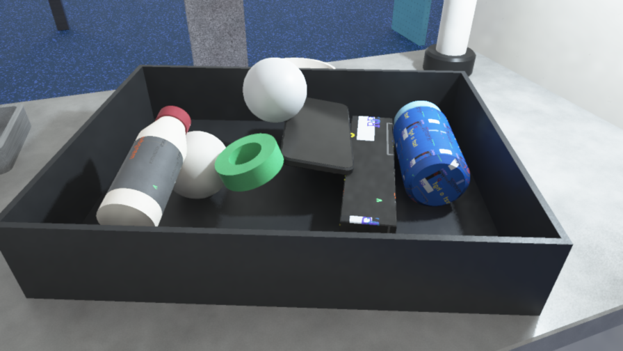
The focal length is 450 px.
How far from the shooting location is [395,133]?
1.610 feet

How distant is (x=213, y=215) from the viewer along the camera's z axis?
432 mm

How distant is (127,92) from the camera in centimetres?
51.2

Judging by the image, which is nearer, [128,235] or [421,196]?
[128,235]

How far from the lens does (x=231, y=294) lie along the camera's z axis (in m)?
0.34

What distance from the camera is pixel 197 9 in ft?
6.86

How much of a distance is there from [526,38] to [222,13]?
1.72 m

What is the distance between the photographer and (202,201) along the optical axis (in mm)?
449

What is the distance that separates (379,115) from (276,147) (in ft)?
0.73

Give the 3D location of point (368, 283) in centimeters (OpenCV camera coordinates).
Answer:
(4.2, 7.9, 32.9)

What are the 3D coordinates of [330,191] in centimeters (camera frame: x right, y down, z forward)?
(2.0, 1.7, 46.4)

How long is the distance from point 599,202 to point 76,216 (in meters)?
0.51

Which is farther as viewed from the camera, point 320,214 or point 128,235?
point 320,214

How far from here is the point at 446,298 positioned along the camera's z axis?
1.098 feet

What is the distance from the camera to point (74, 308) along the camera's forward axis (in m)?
0.35

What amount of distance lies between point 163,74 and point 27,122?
186 millimetres

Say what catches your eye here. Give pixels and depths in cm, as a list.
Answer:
- ball [199, 166]: 41.2 cm
- box [370, 179]: 41.9 cm
- phone [319, 138]: 45.6 cm
- jar [429, 155]: 41.2 cm

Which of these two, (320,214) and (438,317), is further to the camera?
(320,214)
